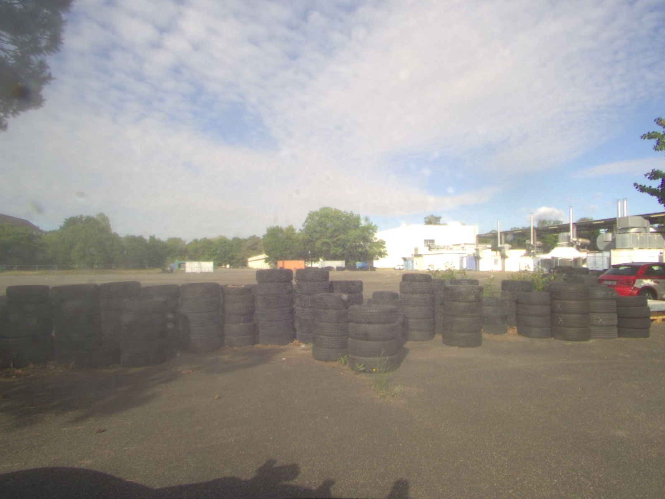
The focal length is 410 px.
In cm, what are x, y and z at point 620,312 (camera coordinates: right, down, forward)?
(581, 123, 824)

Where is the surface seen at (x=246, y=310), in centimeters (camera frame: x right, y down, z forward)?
(-151, 103, 713)

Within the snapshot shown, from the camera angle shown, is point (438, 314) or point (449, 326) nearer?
point (449, 326)

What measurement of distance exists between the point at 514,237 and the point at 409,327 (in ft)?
253

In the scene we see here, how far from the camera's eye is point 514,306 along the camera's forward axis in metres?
8.81

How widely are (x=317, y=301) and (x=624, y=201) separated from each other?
57.5m

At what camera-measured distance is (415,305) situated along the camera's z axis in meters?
7.56

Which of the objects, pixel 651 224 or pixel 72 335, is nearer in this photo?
pixel 72 335

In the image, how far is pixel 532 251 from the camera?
216 ft

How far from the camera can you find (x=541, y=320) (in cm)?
812

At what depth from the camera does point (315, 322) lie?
6.03 metres

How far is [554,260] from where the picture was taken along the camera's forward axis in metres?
61.7

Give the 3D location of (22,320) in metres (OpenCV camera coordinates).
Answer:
(-4.62, 1.02, 6.06)

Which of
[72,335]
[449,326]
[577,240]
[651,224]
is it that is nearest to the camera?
[72,335]

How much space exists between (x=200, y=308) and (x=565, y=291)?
6801mm

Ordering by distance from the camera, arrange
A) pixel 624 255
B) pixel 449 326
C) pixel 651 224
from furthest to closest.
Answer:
1. pixel 651 224
2. pixel 624 255
3. pixel 449 326

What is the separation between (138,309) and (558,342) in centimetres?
746

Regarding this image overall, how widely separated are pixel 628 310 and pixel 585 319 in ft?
3.54

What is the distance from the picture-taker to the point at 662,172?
11440mm

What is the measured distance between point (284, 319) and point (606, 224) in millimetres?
65423

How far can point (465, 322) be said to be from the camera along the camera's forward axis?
699cm

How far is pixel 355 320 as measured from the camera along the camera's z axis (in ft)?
17.5

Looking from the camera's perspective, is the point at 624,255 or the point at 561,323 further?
the point at 624,255
